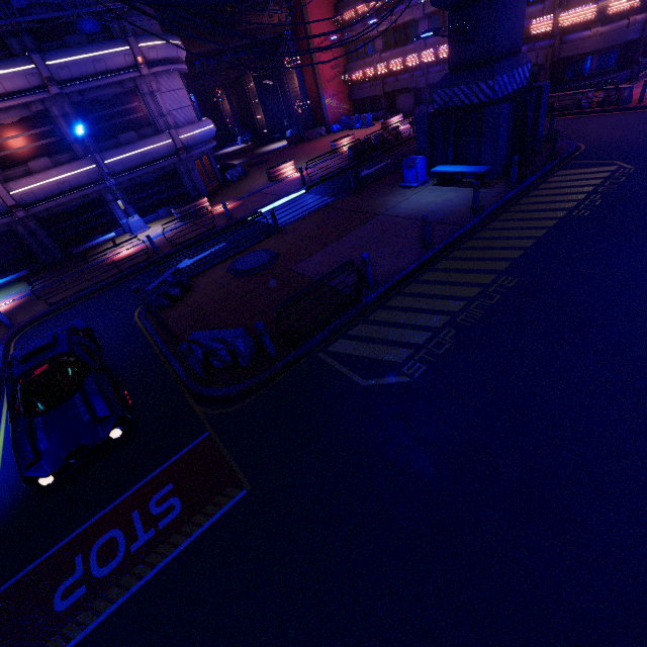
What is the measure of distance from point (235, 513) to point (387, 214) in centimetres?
1203

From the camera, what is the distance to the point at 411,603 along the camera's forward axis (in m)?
4.07

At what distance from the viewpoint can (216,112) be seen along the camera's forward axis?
5144cm

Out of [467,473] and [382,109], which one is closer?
[467,473]

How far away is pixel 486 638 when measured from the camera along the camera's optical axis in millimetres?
3684

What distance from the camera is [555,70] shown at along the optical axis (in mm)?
22281

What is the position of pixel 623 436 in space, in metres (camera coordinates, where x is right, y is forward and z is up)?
(4.62, 4.99, -1.74)

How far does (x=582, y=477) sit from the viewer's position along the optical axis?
469 cm

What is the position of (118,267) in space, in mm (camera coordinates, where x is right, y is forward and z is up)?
(-10560, 16688, 2894)

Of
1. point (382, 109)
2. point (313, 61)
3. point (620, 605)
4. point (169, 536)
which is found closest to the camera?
point (620, 605)

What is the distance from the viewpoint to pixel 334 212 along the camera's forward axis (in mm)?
15398

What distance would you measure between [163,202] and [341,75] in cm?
2476

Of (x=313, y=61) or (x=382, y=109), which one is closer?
(x=313, y=61)

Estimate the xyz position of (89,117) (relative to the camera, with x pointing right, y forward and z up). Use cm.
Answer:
(-1373, 1898, 1207)

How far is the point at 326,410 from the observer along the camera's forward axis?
22.0ft

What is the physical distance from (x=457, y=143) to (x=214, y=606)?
17051mm

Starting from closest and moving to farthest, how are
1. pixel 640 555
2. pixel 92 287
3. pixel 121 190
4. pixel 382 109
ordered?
pixel 640 555
pixel 92 287
pixel 121 190
pixel 382 109

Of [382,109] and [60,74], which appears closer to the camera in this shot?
[60,74]

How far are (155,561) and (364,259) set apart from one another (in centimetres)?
776

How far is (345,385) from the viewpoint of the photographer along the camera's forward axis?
711cm

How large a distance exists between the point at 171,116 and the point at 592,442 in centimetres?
2631

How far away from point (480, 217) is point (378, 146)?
15674mm

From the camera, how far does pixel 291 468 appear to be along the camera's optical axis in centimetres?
588
